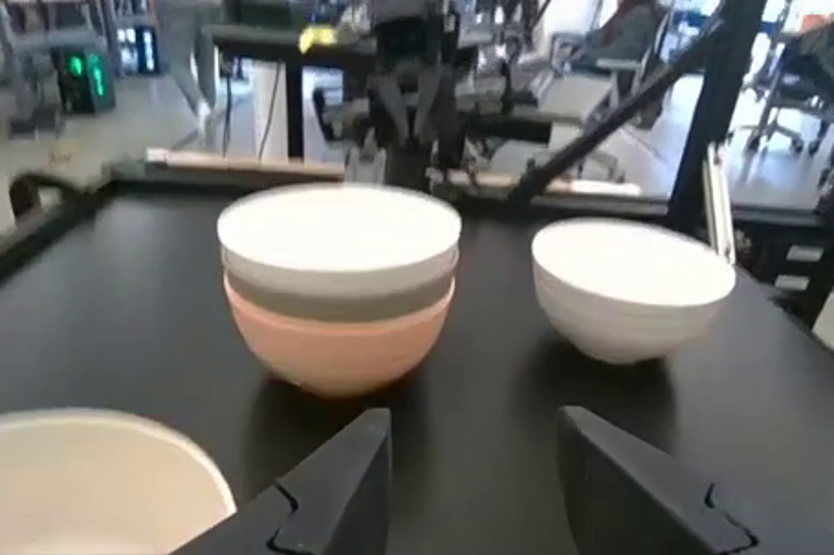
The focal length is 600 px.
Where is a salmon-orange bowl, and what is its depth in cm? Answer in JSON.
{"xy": [338, 358], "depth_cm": 34.1}
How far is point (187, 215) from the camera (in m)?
0.687
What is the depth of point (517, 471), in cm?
36.2
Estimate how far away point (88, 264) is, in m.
0.560
